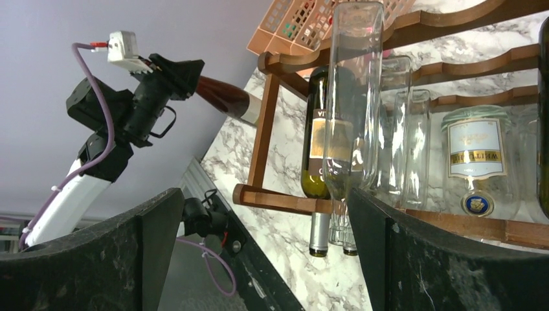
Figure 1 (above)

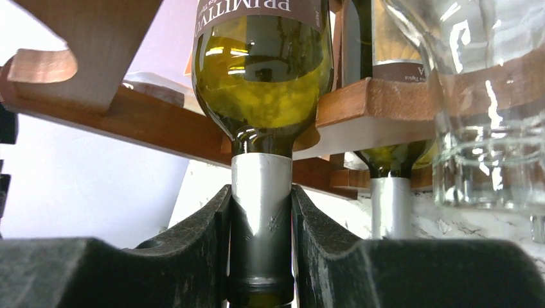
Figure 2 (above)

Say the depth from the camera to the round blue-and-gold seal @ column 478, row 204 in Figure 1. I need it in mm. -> 359
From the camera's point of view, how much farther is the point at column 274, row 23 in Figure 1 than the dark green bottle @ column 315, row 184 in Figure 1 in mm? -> 365
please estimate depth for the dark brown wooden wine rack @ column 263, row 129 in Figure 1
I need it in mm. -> 420
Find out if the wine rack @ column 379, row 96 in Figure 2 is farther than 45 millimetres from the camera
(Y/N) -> Y.
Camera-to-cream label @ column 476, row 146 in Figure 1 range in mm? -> 374
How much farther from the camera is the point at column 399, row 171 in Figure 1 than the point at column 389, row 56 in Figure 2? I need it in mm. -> 184
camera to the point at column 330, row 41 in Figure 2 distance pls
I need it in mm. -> 147
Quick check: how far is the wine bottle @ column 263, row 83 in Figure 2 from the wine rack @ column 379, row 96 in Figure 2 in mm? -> 48
